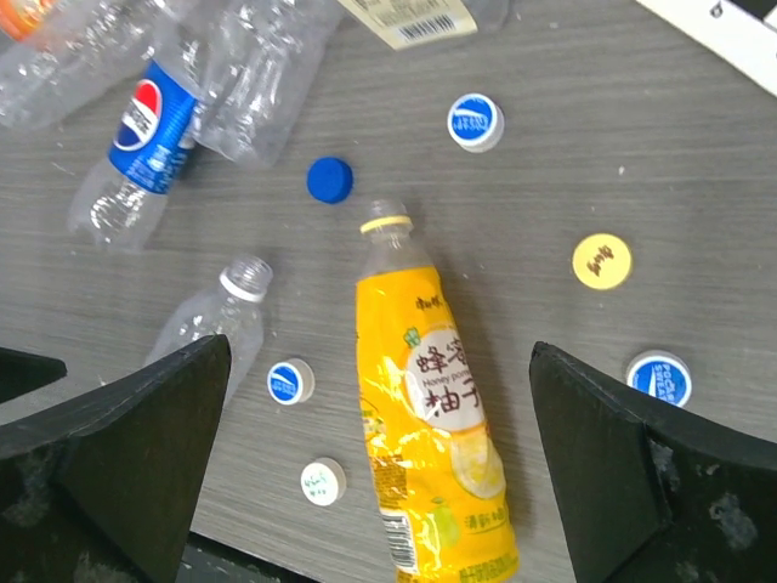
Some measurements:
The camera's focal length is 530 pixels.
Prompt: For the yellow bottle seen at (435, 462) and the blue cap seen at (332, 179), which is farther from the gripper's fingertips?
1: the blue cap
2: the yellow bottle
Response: 1

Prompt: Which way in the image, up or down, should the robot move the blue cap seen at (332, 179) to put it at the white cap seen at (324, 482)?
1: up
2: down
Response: 2

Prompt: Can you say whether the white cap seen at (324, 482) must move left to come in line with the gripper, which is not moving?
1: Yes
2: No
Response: 2

